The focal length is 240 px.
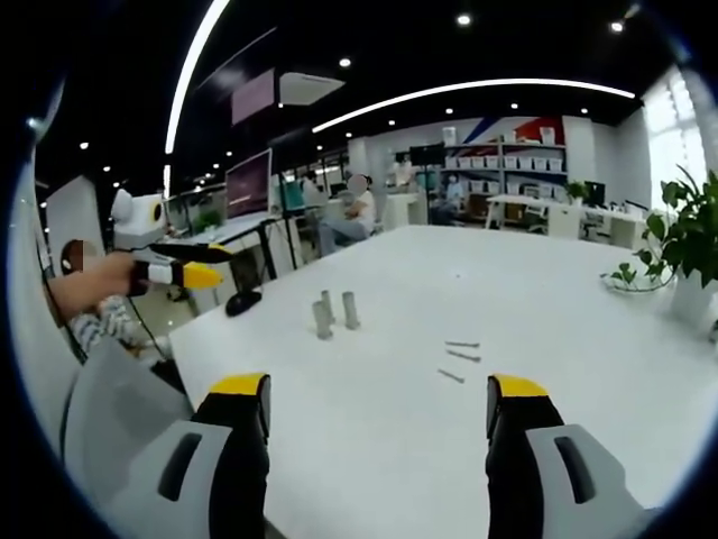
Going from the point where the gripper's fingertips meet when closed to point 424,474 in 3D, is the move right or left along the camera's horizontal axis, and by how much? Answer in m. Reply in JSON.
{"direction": "right", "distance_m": 0.045}

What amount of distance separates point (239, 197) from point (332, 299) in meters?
0.636

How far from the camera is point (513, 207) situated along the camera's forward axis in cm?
405.0

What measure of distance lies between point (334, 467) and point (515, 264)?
0.649 meters

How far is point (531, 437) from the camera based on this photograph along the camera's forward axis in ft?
0.211

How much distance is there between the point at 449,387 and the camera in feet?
0.843

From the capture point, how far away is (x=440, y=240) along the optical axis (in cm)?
89.7

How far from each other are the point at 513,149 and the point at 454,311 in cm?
517.7

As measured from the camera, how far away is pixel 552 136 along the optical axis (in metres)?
3.110

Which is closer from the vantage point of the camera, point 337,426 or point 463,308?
point 337,426

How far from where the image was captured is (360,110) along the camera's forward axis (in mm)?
4230

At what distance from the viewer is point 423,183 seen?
4.079 metres

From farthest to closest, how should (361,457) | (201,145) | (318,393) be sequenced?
(201,145)
(318,393)
(361,457)

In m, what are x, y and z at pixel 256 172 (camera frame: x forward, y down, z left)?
(0.740, -0.367, 0.420)

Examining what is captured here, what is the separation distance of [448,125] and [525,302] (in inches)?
229.22

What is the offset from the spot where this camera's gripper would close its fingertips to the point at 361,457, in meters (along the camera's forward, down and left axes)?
(0.057, 0.120, 0.013)

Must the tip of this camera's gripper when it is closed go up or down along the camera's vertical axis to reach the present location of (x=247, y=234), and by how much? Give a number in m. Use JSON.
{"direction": "up", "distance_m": 0.187}

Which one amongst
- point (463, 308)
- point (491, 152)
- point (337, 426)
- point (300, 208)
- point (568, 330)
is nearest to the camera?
point (337, 426)

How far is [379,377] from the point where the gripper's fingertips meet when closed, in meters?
0.183

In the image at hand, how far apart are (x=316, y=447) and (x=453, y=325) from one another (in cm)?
28.6

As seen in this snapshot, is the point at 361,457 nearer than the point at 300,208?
Yes

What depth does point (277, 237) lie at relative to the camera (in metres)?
2.113

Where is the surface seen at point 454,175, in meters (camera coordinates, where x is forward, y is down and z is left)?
(4.735, -2.156, -1.850)

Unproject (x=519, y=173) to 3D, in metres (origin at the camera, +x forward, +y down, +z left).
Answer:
(3.922, -2.067, -3.082)

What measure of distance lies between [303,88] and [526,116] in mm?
4496

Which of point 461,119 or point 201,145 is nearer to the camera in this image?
point 201,145

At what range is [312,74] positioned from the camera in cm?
219.2
